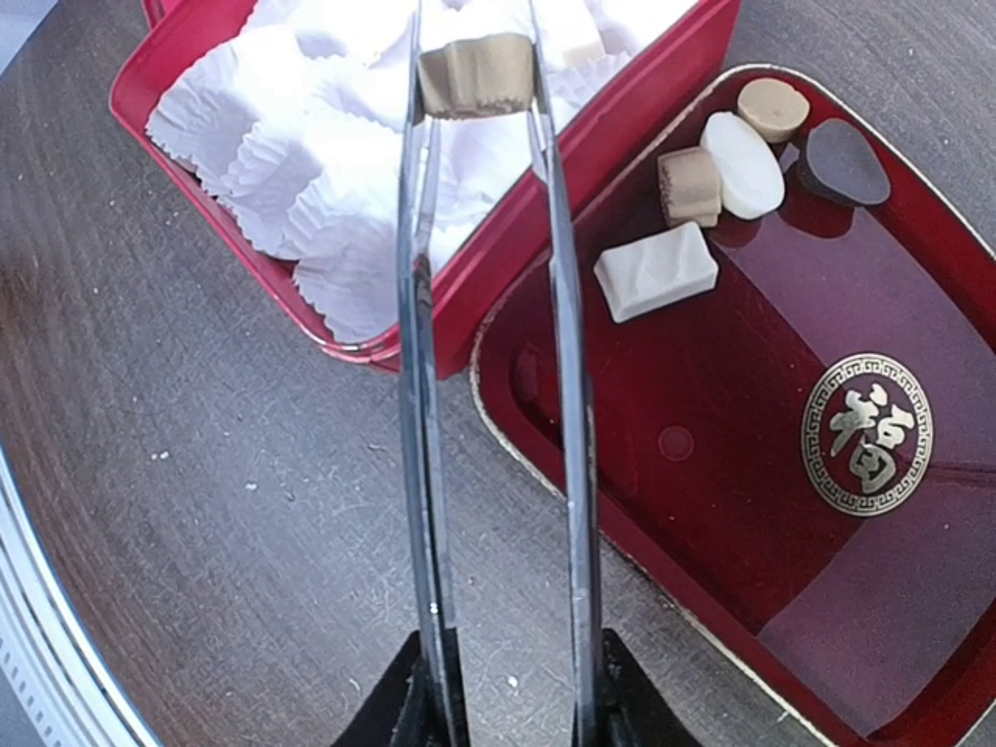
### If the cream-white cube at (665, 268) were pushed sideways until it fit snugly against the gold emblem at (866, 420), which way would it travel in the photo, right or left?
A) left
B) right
B

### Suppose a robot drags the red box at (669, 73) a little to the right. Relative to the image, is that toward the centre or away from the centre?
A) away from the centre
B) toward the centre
A

